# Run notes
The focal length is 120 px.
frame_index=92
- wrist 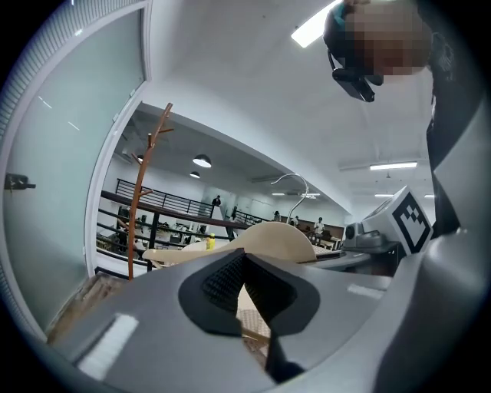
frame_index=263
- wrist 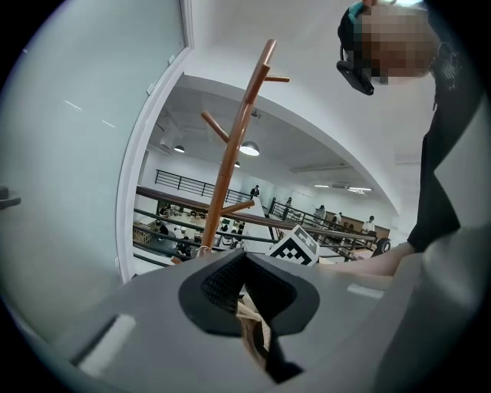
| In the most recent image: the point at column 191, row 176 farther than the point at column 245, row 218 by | 18.0 feet |
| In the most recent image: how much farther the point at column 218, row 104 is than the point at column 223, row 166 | 9.1 feet |
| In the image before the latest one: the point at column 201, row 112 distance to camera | 4.5 feet |
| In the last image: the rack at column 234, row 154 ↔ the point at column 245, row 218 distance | 3.4 feet |
